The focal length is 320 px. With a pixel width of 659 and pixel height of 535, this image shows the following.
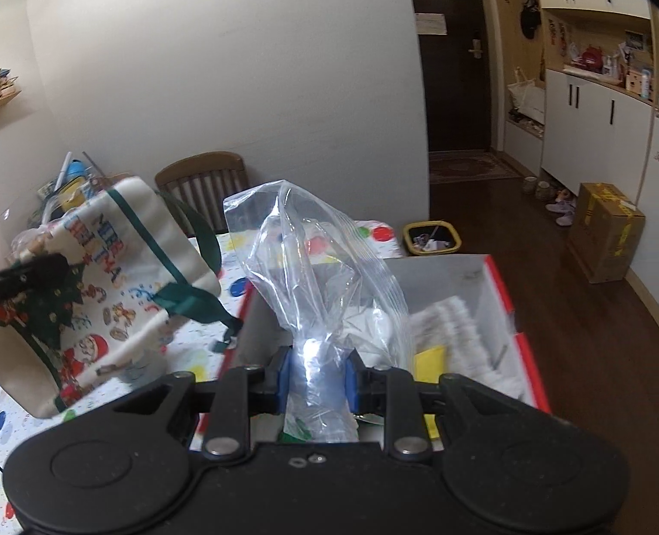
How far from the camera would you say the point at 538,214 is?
1809 mm

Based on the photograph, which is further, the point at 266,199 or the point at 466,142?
the point at 466,142

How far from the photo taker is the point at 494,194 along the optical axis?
2.085 m

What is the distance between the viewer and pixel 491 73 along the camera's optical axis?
7.155 feet

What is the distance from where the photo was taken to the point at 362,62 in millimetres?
992

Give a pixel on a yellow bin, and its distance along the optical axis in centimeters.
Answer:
[431, 240], 133.6 centimeters

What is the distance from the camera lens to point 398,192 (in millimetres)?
1325

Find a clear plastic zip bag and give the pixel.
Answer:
(320,269)

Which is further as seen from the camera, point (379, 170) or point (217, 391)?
point (379, 170)

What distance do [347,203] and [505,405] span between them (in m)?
1.323

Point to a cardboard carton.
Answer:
[604,231]

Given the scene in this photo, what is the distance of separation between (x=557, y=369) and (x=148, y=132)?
6.311 ft

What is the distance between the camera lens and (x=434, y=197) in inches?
84.06

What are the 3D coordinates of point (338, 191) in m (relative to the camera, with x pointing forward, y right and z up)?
(1.320, 0.040, 0.318)

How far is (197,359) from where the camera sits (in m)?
0.410

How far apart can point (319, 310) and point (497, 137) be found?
307.8 cm

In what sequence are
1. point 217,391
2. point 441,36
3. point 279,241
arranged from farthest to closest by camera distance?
point 441,36 > point 279,241 > point 217,391

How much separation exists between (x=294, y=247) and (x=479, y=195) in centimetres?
227.5

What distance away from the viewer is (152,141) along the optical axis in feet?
3.706

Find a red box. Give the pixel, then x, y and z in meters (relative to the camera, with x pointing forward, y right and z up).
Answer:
[530,362], at (0.219, 0.167, -0.076)

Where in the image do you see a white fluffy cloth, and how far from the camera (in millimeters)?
(462, 330), 314 millimeters

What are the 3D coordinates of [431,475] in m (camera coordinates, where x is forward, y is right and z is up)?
(0.047, 0.019, -0.037)
